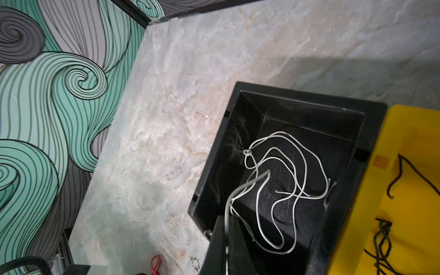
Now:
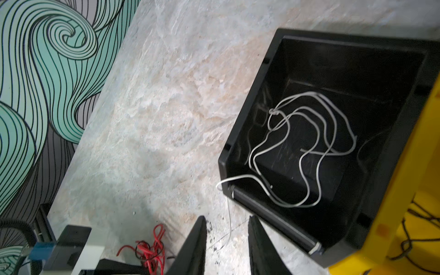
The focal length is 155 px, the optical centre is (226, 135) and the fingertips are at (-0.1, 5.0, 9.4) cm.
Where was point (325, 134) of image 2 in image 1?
[296, 176]
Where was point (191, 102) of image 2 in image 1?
[182, 136]
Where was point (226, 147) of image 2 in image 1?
[193, 197]
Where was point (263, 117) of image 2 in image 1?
[237, 159]
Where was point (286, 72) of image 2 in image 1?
[259, 112]
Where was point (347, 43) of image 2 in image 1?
[294, 99]
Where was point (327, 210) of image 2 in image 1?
[304, 257]
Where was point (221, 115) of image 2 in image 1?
[206, 150]
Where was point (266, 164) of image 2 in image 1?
[247, 204]
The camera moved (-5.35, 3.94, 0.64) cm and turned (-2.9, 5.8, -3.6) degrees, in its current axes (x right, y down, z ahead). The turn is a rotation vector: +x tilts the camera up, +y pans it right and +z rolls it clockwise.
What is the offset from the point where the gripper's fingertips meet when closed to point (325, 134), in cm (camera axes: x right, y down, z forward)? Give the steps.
Same point in image 1: (296, 176)
Lens distortion: small
With the camera's turn undone = (296, 176) rotated by (2.9, -5.8, 3.6) degrees = (275, 170)
Parallax in x = 275 - 325 = -50 px
Pixels from centre = 275 - 226 = 49 px
Depth = (focal length * move right - pixels from centre * move ahead) / parallax = (155 * (-5.35) - 49 * 0.64) / (-50) = (-829.25 - 31.36) / (-50) = -860.61 / (-50) = 17.2 cm
Right of the camera = (x - centre x) * depth / focal length = (325 - 226) * 17.2 / 155 = 11.0 cm
Down from the camera = (y - centre y) * depth / focal length = (134 - 135) * 17.2 / 155 = -0.1 cm
From the fingertips = (right, down, depth) - fingertips = (11.0, -0.1, 17.2) - (-0.1, 5.0, 9.4) = (11.1, -5.1, 7.8) cm
If I closed now, would that point be between the fingertips? no
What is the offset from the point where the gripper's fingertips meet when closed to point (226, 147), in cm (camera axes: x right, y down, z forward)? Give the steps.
Same point in image 1: (193, 197)
Lens distortion: small
With the camera's turn undone = (193, 197) rotated by (2.9, -5.8, 3.6) degrees = (173, 187)
Parallax in x = 173 - 226 = -53 px
Pixels from centre = 173 - 226 = -53 px
Depth = (focal length * move right - pixels from centre * move ahead) / parallax = (155 * (-5.35) - (-53) * 0.64) / (-53) = (-829.25 - (-33.92)) / (-53) = -795.33 / (-53) = 15.0 cm
Right of the camera = (x - centre x) * depth / focal length = (226 - 226) * 15.0 / 155 = 0.0 cm
Down from the camera = (y - centre y) * depth / focal length = (147 - 135) * 15.0 / 155 = 1.2 cm
From the fingertips = (right, down, depth) - fingertips = (0.0, 1.2, 15.0) - (-0.1, 5.0, 9.4) = (0.1, -3.8, 5.6) cm
If I closed now, would that point be between the fingertips? no
